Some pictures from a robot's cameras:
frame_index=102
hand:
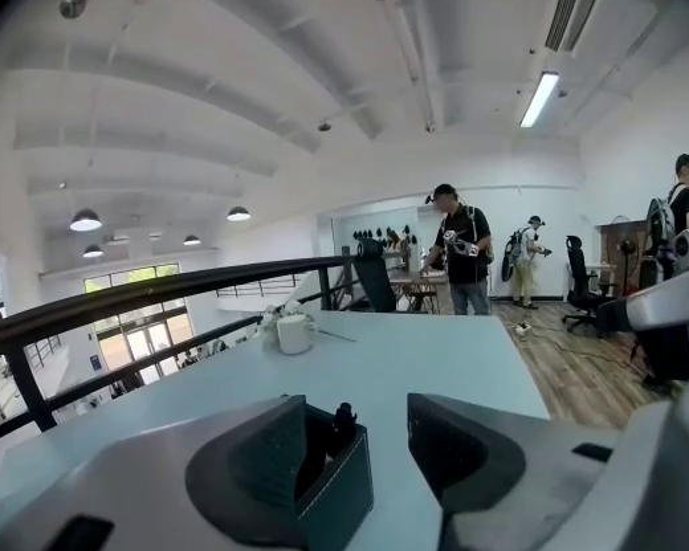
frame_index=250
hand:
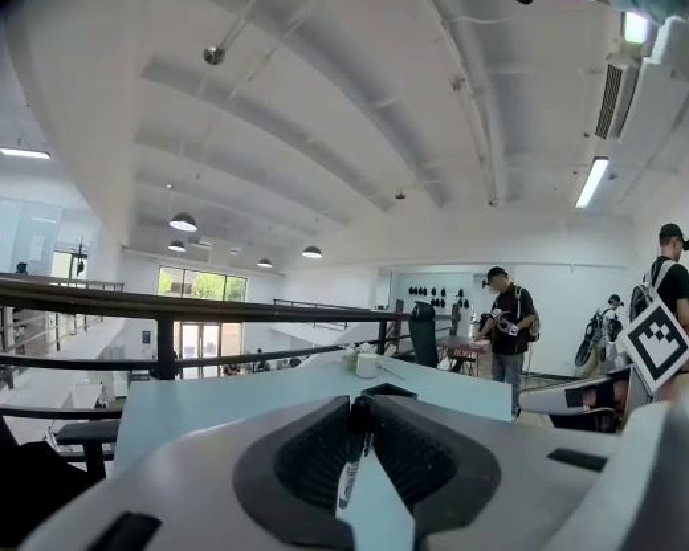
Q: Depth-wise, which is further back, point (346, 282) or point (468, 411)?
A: Point (346, 282).
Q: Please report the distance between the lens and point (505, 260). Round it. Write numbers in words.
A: Three hundred fifty-two centimetres.
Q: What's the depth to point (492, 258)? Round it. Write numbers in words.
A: Three hundred seventy-three centimetres.
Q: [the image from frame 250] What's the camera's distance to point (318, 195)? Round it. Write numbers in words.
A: Five hundred nineteen centimetres.
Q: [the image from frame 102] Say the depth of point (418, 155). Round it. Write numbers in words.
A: Three hundred ninety centimetres.
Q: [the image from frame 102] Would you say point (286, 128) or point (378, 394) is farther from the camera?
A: Point (286, 128).
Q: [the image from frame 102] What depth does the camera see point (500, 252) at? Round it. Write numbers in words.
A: Three hundred thirty centimetres.
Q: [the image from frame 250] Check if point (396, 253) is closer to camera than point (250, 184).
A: Nope.
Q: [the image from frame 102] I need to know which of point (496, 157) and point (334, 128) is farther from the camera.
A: Point (334, 128).
